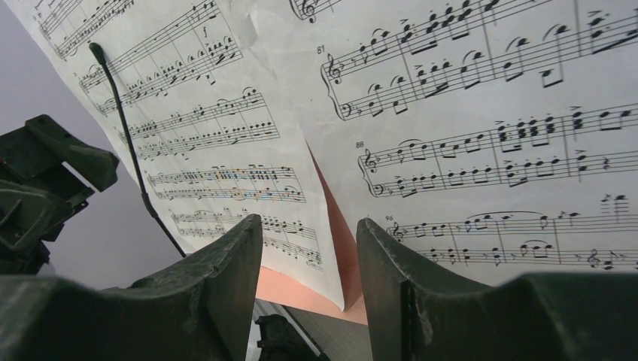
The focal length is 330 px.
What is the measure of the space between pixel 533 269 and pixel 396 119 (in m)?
0.088

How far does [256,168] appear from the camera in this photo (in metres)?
0.196

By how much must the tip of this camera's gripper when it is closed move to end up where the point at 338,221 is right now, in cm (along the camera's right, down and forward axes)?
(1.6, 0.2, 2.8)

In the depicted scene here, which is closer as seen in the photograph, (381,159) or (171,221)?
(381,159)

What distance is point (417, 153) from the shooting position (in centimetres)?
13.4

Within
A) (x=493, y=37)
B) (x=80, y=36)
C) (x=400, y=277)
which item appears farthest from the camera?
(x=80, y=36)

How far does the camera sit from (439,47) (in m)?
0.108

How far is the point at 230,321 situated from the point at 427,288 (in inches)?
2.25

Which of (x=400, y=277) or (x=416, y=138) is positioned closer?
(x=400, y=277)

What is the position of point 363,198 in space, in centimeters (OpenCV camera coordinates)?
(2.4, 0.7, 16.0)

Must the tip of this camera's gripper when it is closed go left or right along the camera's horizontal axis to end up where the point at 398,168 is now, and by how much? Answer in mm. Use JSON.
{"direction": "right", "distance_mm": 40}

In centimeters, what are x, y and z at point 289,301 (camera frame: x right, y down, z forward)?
(-1.7, 7.9, 21.9)

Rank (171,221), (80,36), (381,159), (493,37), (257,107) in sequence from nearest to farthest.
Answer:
(493,37), (381,159), (257,107), (80,36), (171,221)

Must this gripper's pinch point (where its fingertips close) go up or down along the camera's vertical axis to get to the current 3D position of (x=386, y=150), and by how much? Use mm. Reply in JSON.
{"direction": "up", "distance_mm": 33}

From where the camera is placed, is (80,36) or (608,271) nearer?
(608,271)

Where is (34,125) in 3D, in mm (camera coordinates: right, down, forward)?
(-293, -61, 336)

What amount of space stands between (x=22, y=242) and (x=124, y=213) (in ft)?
1.532

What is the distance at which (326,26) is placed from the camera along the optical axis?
0.122 meters

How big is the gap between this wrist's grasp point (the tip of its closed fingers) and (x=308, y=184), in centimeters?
3.2

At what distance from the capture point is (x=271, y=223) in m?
0.220

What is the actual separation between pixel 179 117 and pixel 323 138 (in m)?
0.110

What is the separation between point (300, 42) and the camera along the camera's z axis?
0.428 ft

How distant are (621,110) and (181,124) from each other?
21.4cm

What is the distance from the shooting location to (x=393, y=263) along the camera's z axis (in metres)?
0.090

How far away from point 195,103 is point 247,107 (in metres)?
0.042

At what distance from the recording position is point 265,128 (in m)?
0.171

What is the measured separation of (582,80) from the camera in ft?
0.310
